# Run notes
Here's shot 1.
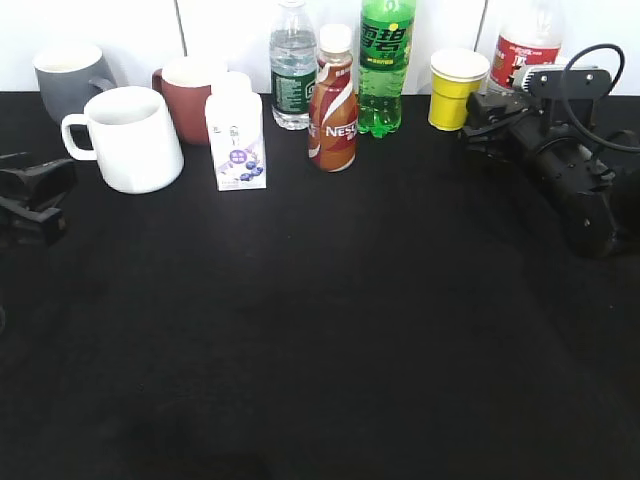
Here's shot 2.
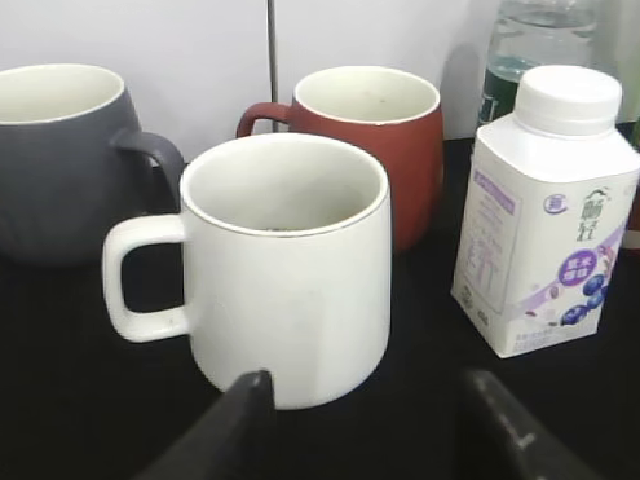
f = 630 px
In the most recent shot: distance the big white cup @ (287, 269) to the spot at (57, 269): 16.3 cm
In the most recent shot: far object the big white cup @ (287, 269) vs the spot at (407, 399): The spot at (407, 399)
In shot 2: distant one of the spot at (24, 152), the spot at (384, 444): The spot at (24, 152)
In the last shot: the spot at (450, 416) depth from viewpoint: 25.5 cm
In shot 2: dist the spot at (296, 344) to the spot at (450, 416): 7.0 cm
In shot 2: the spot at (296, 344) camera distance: 24.3 cm
